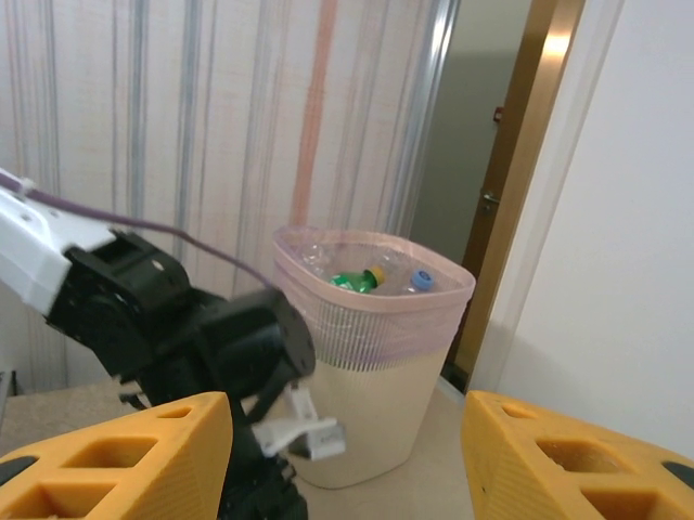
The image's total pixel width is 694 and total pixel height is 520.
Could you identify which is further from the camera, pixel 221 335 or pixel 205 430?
pixel 221 335

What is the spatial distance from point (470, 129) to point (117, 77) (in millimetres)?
2211

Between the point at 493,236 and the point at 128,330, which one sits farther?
the point at 493,236

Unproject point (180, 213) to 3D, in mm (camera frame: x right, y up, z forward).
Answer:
(-286, 76, 744)

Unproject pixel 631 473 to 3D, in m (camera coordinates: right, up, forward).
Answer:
(0.041, -0.031, 0.060)

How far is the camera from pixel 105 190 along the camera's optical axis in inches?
26.46

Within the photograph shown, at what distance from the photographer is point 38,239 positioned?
0.879ft

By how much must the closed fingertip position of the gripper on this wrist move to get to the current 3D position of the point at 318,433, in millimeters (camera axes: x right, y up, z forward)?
(-23, -117, 270)

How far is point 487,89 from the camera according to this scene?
2.388m

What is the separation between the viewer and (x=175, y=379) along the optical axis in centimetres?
28.6

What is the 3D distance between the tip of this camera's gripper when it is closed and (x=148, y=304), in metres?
0.221

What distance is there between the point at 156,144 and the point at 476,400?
71.5 centimetres

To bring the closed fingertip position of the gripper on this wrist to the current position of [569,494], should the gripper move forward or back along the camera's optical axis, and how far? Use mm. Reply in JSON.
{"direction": "back", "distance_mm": 38}

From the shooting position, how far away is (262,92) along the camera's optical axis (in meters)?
0.740

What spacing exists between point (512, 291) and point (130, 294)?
2.397 ft

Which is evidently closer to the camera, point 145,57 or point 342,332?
point 342,332

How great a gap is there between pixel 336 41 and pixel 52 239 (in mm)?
652

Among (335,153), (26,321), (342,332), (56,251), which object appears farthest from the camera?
(335,153)

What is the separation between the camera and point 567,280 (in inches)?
28.79

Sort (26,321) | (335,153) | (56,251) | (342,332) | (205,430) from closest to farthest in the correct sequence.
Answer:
(205,430) < (56,251) < (342,332) < (26,321) < (335,153)

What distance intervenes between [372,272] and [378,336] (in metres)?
0.171

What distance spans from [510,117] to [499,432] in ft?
7.746

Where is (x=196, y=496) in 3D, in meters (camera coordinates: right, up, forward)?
(-0.026, -0.043, 0.075)

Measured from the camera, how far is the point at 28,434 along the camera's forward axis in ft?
1.906

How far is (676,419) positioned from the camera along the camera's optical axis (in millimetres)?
596

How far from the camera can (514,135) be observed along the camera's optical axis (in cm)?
214.1

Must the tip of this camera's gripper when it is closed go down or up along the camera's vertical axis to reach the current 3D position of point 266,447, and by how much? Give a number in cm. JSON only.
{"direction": "down", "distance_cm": 11.1}
